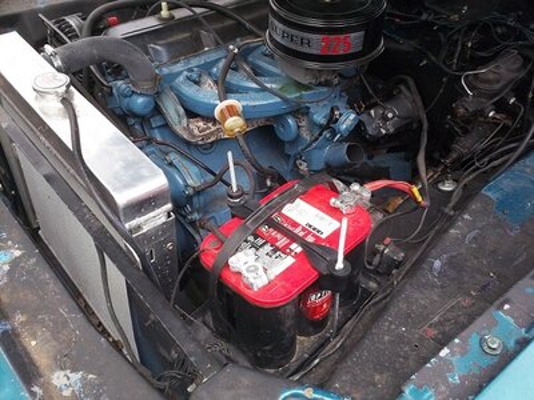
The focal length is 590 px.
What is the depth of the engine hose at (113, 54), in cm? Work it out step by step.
Opposite edges: (53, 49), (158, 75)
Actual span ≈ 21.2 cm
Span in the image = √((158 - 53)² + (75 - 49)²) = 108 px
Depth = focal length · actual span / span in the image = 590 · 21.2 / 108 = 115.8 cm
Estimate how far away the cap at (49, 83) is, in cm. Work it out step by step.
Opposite edges: (32, 81), (70, 85)
Actual span ≈ 6.4 cm
Span in the image = √((70 - 32)² + (85 - 81)²) = 38 px
Depth = focal length · actual span / span in the image = 590 · 6.4 / 38 = 99.4 cm
